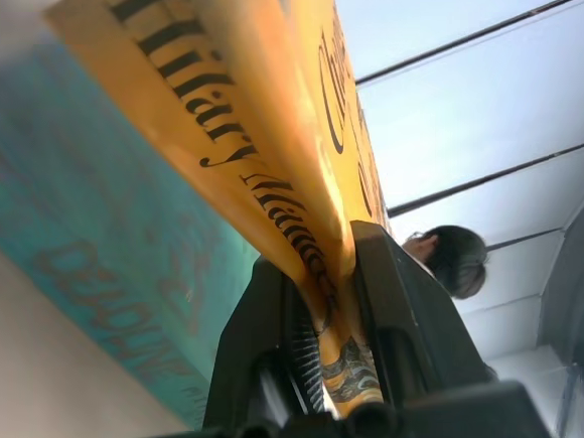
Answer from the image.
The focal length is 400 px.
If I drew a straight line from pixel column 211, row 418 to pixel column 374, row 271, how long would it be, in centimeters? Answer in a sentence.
Going straight from pixel column 211, row 418 to pixel column 374, row 271 covers 3.7cm.
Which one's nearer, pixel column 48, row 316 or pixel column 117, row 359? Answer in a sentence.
Measured from the camera, the closer of pixel column 48, row 316 and pixel column 117, row 359 is pixel column 48, row 316.
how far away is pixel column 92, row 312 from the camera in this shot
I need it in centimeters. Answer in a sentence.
The image puts pixel column 92, row 312 at a depth of 16.0cm.
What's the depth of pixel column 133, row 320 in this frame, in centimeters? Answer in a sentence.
Seen from the camera, pixel column 133, row 320 lies at a depth of 17.2cm.
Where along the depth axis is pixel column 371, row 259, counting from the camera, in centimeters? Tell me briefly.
Measured from the camera, pixel column 371, row 259 is 7.2cm away.
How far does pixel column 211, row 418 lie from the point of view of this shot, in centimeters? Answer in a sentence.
The range from the camera to pixel column 211, row 418 is 6.6cm.
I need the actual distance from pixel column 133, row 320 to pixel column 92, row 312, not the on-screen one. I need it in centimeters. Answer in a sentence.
From pixel column 133, row 320 to pixel column 92, row 312 it is 1.8cm.
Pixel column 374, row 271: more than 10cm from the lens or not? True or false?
false
